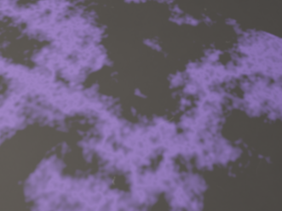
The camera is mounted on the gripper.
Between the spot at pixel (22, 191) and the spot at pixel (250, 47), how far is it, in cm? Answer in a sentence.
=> The distance from the spot at pixel (250, 47) to the spot at pixel (22, 191) is 22.3 cm.
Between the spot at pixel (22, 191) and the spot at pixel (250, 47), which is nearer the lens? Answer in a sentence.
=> Comparing how far the spot at pixel (250, 47) and the spot at pixel (22, 191) are from the camera, the nearer is the spot at pixel (22, 191).
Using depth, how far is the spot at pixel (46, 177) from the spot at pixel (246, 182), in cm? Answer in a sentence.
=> In the real scene, the spot at pixel (46, 177) and the spot at pixel (246, 182) are separated by 14.4 cm, point to point.
